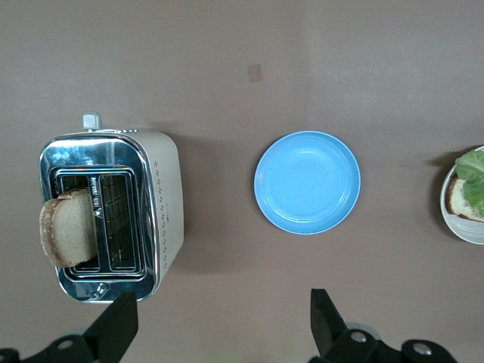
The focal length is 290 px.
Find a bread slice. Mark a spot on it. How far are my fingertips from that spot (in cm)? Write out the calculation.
Where the fingertips would meet: at (226, 295), depth ≈ 16.4 cm
Bread slice: at (68, 236), depth ≈ 37.9 cm
Ahead = object depth − fingertip depth = 37.9 − 16.4 = 21.5 cm
Right of the fingertips ≈ -21.9 cm
Down from the fingertips ≈ 0.5 cm
Total distance = √(ahead² + right² + down²) = √(21.5² + (-21.9)² + 0.5²) = 30.7 cm
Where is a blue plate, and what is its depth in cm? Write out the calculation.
Location: (308, 178)
Edge pixels: (254, 182), (360, 182)
Span in pixels = 360 − 254 = 106 px
True span ≈ 20.0 cm
Depth = focal length × true span / span in pixels = 290 × 20.0 / 106 = 54.7 cm
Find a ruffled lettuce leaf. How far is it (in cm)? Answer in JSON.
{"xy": [470, 169], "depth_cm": 53.2}
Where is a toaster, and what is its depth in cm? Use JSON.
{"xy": [128, 168], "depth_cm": 38.6}
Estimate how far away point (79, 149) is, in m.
0.380
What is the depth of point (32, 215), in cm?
59.2
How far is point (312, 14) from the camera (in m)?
0.512
